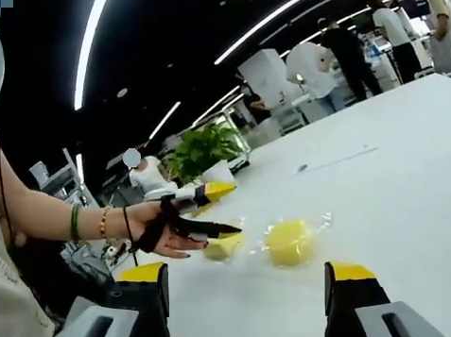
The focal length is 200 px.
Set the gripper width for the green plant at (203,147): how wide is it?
About 18.5 centimetres.
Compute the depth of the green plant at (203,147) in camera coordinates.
Around 86.3 centimetres.
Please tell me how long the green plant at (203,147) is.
It's 36.1 centimetres long.
